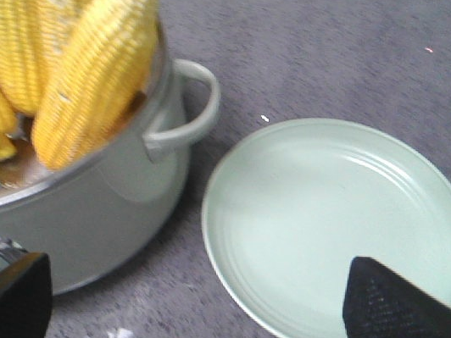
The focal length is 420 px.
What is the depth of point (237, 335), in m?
0.302
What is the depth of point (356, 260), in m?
0.117
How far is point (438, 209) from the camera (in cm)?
32.6
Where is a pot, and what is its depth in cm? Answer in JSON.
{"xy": [88, 214], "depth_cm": 25.1}
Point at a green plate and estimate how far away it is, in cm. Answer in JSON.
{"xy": [310, 194], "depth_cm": 35.8}
